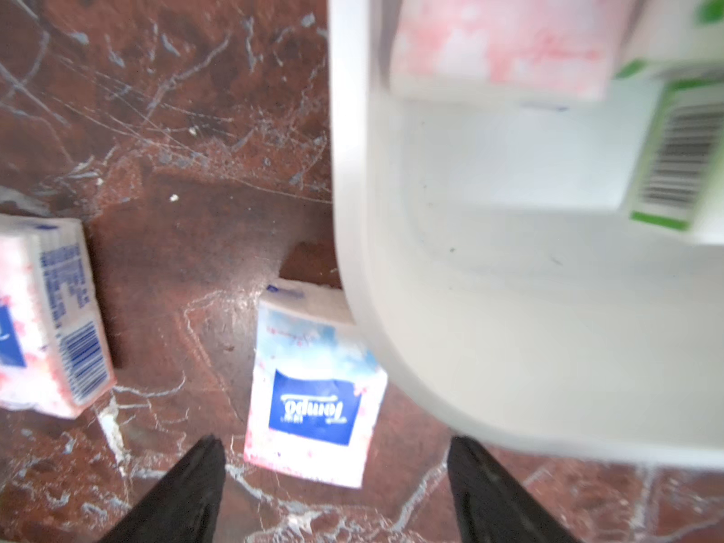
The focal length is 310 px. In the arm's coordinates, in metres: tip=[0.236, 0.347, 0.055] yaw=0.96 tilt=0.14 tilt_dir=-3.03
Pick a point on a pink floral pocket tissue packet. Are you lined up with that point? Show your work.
Pink floral pocket tissue packet: pixel (3, 270)
Where the gripper would land: (342, 401)
Error right in the image ~ -0.117 m
Error up in the image ~ 0.045 m
Image right, in the arm's axes = (cos(yaw), sin(yaw)) = (cos(0.96), sin(0.96)) = (0.574, 0.819)
Image up, in the arm's axes = (-sin(yaw), cos(yaw)) = (-0.819, 0.574)
Move = error right * image right + error up * image up = -0.117 * (0.574, 0.819) + 0.045 * (-0.819, 0.574) = (-0.104, -0.070) m
New position = tip + move = (0.236, 0.347) + (-0.104, -0.070) = (0.132, 0.277) m
Length of the move = sqrt((-0.104)**2 + (-0.070)**2) = 0.125 m
Lined up (within 0.02 m)? 0.125 >= 0.02, so no
